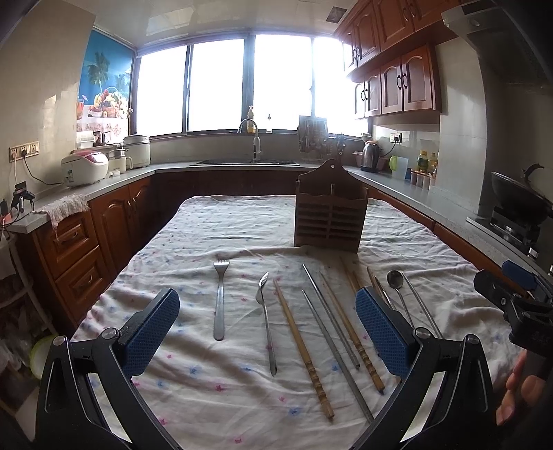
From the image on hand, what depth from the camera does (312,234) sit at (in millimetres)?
433

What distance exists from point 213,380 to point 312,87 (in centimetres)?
234.1

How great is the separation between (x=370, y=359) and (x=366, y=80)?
6.604 ft

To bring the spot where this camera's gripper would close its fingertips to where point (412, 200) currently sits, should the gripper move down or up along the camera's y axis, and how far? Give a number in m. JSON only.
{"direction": "up", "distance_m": 0.139}

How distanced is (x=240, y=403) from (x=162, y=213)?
160.0 cm

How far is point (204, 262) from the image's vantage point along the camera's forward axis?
38.0 cm

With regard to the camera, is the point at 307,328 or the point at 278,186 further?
the point at 278,186

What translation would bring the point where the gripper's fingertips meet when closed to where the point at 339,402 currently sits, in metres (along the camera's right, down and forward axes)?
(0.071, 0.133, 0.014)

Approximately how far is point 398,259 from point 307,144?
1.515 meters

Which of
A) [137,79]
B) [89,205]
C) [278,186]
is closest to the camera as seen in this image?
[89,205]

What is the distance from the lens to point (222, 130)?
1.940 meters

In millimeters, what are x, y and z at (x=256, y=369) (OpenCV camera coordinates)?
(-10, 146, 185)

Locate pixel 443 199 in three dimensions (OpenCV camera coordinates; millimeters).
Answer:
(861, -134, 764)

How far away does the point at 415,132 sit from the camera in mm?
1234

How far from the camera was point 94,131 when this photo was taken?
128.2cm

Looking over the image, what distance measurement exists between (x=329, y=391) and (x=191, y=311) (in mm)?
199

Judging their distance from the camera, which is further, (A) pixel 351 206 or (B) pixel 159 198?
(B) pixel 159 198

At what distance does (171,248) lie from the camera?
1.378ft

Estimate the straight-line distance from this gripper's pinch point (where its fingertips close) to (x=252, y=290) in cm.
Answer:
19.4

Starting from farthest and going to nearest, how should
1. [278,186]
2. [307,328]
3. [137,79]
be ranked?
[137,79]
[278,186]
[307,328]

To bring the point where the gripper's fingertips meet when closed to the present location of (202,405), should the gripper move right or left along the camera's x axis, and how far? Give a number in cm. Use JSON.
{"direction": "left", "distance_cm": 5.9}

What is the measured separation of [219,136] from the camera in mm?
1871

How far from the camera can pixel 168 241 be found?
0.452m

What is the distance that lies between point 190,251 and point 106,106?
6.752ft

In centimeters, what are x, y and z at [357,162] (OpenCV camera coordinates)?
(83.3, -58.5, 175.5)

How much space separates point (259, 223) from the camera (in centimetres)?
56.0

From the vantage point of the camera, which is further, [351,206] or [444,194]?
[444,194]
